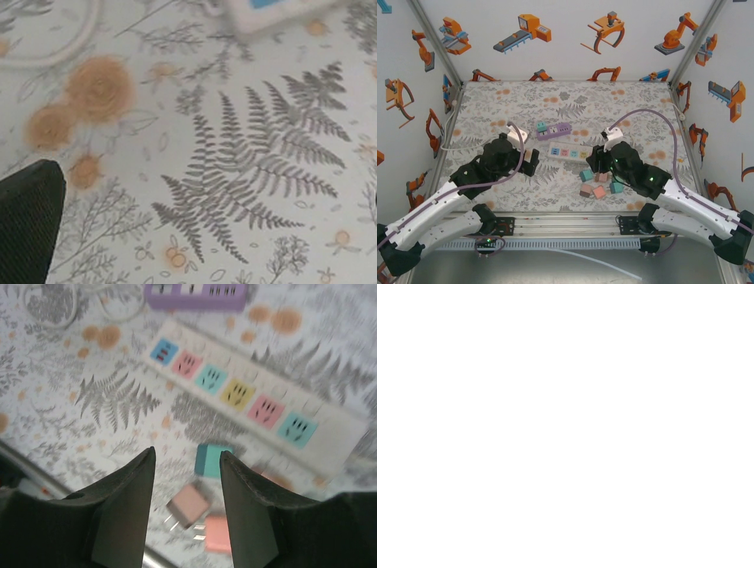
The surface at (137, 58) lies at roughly 35 centimeters from the camera.
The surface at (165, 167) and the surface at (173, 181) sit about 1 centimeter from each other.
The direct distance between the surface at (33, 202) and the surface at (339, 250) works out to 25 centimeters.
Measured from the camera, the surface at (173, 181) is 34 centimeters away.
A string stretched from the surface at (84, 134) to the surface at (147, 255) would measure 9 centimeters.
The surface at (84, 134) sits 35 centimeters from the camera.
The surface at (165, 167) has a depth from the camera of 34 centimeters.
